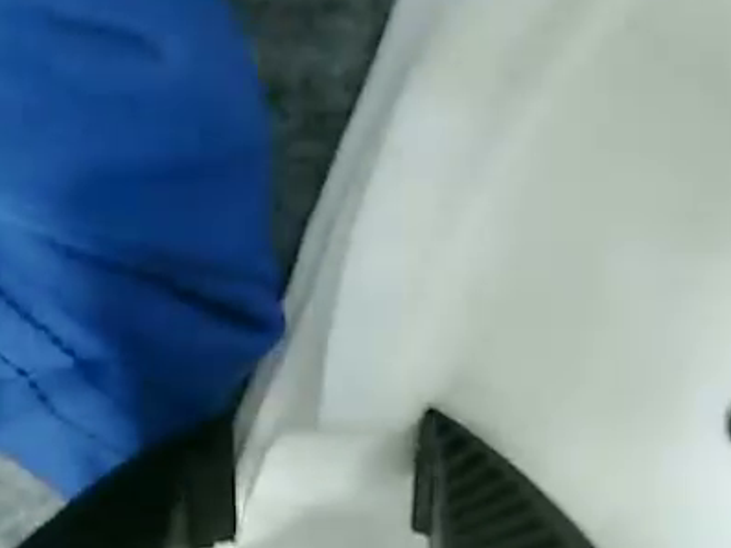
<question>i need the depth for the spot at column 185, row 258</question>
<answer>Around 10.2 centimeters.</answer>
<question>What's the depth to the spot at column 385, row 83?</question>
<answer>The camera is 9.9 centimeters from the spot at column 385, row 83.</answer>
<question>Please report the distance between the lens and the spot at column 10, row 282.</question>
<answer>Approximately 10.1 centimeters.</answer>
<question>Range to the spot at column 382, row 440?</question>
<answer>I'd say 11.4 centimeters.</answer>
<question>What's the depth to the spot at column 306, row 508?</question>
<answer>About 11.9 centimeters.</answer>
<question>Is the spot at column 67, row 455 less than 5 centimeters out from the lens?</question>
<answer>no</answer>
